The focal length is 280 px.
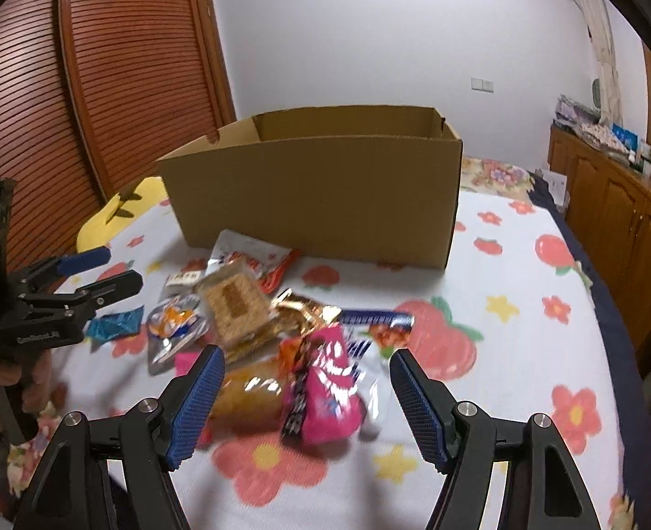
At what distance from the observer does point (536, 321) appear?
189mm

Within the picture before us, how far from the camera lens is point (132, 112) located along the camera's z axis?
710 millimetres

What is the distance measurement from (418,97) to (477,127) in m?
0.484

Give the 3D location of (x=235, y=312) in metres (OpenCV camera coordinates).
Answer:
(-0.070, 0.036, 0.209)

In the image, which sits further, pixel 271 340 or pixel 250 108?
pixel 250 108

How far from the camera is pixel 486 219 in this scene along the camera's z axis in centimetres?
32.1

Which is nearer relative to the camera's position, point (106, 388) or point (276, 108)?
point (106, 388)

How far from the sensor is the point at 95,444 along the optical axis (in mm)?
44

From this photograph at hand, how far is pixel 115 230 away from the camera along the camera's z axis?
0.627 meters

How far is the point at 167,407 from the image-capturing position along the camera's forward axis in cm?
6.4

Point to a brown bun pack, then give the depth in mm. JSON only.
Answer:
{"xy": [246, 396], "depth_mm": 144}

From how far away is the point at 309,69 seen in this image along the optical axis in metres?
1.746

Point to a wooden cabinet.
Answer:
[617, 210]

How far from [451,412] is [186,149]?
1.198ft

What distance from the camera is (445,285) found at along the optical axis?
9.34 inches

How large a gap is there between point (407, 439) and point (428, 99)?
2116 mm

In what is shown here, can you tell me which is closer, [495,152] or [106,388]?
[106,388]

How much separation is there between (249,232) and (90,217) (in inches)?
30.72

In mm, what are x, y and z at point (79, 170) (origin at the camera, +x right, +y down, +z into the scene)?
(-760, -311, 593)

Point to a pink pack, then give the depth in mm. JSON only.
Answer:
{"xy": [324, 389], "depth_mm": 146}
